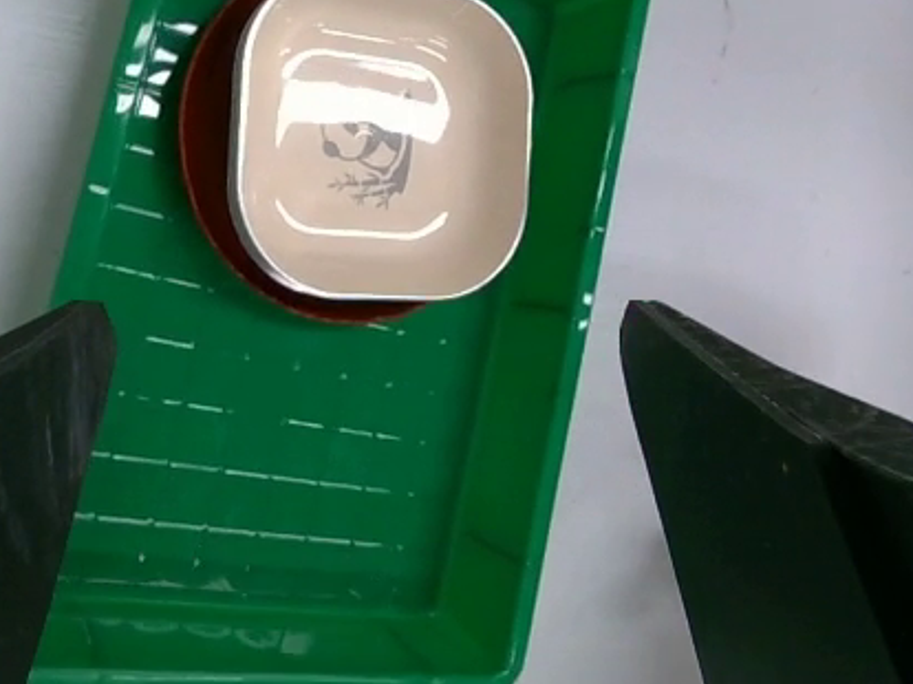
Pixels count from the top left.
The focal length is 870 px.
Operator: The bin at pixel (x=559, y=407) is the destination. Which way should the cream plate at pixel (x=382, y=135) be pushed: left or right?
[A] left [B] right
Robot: [B]
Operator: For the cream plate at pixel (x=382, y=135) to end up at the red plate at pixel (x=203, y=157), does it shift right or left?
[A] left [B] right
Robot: [A]
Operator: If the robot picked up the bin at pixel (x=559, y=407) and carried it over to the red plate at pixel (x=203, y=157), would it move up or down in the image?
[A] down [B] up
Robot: [B]
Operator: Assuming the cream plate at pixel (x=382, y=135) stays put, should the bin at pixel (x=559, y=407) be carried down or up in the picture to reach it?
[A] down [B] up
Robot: [B]
